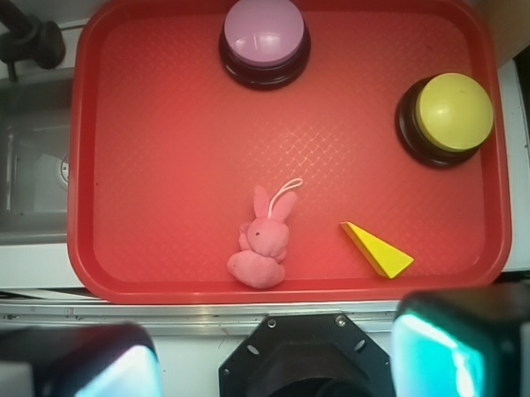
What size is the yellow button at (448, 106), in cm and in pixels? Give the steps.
Physical size: about 7.2 cm
Edge pixels: (426, 84), (483, 141)
Size in pixels = sqrt((483 - 426)^2 + (141 - 84)^2) = 81 px
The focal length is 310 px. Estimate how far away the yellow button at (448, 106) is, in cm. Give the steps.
Depth = focal length * physical size / size in pixels = 310 * 7.2 / 81 = 27.6 cm
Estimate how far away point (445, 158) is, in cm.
28.4
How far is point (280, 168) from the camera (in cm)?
29.1
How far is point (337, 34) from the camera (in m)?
0.299
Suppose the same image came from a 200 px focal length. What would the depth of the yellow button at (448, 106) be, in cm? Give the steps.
Depth = focal length * physical size / size in pixels = 200 * 7.2 / 81 = 17.8 cm
